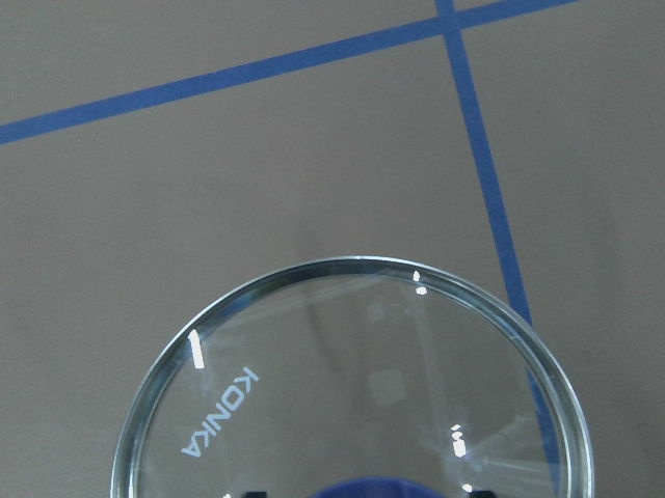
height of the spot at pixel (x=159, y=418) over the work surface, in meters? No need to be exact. Its height is 0.08 m.
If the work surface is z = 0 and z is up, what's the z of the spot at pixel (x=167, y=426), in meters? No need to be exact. It's 0.08 m up.
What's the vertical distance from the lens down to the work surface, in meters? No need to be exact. The camera is at 0.27 m.
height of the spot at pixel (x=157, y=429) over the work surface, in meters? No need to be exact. It's 0.08 m up.
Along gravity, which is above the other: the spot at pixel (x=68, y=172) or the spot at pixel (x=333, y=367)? It's the spot at pixel (x=333, y=367).
